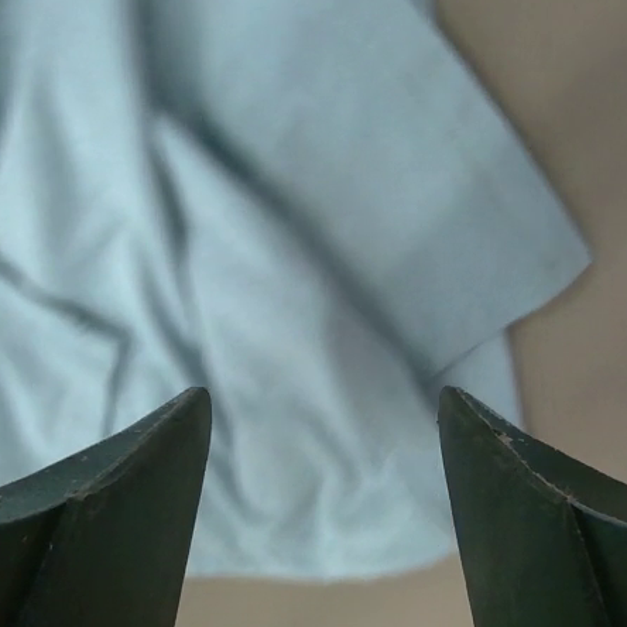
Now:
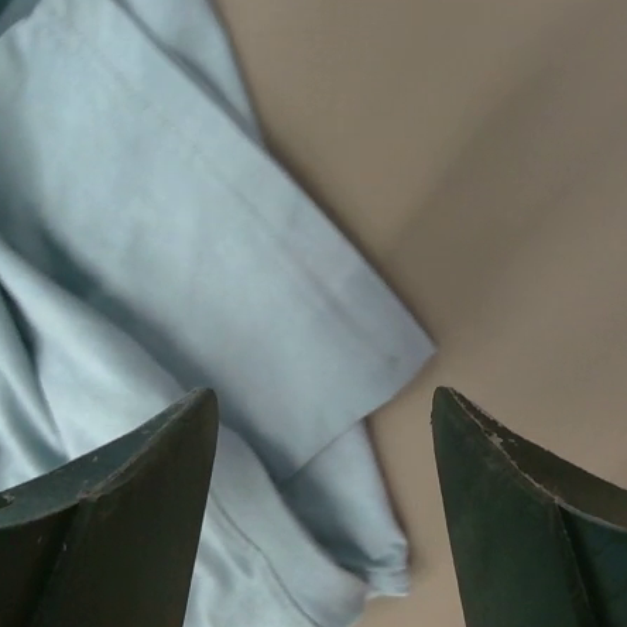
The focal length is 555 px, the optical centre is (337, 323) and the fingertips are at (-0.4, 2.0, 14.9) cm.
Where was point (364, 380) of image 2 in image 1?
[514, 287]
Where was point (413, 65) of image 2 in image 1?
out of view
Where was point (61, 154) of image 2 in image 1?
[231, 32]
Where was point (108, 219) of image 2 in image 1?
[270, 102]
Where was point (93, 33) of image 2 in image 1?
out of view
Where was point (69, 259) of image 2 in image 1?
[226, 142]
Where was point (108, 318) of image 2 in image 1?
[264, 201]
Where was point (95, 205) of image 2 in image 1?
[258, 87]
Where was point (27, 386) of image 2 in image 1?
[170, 271]
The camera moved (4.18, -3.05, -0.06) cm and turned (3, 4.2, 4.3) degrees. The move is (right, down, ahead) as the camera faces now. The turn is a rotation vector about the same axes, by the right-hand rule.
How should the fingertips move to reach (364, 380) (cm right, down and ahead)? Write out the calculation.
In image 1: (514, 287)
Lens distortion: small
Without the rotation = (514, 287) rotated by (-3, -4.2, -4.3) degrees = (468, 305)
Parallax in x = 468 - 364 = 104 px
Pixels from centre = 468 - 337 = 131 px
Depth = (focal length · move right - pixels from centre · move ahead) / parallax = (555 · 4.18 - 131 · (-0.06)) / 104 = (2319.9 - (-7.86)) / 104 = 2327.76 / 104 = 22.4 cm
Right of the camera = (x - centre x) · depth / focal length = (364 - 337) · 22.4 / 555 = 1.1 cm
Down from the camera = (y - centre y) · depth / focal length = (380 - 323) · 22.4 / 555 = 2.3 cm
Offset = (right, down, depth) - fingertips = (1.1, 2.3, 22.4) - (-0.4, 2.0, 14.9) = (1.5, 0.3, 7.5) cm
Is that point where the fingertips would close? no
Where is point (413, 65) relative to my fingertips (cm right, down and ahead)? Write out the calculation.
In image 1: out of view, so can't triangulate
Depth ≈ 19.3 cm
Right of the camera = (x - centre x) · depth / focal length = (413 - 337) · 19.3 / 555 = 2.6 cm
Down from the camera = (y - centre y) · depth / focal length = (65 - 323) · 19.3 / 555 = -9.0 cm
Offset = (right, down, depth) - fingertips = (2.6, -9.0, 19.3) - (-0.4, 2.0, 14.9) = (3.0, -11.0, 4.4) cm
Is that point where the fingertips would close? no
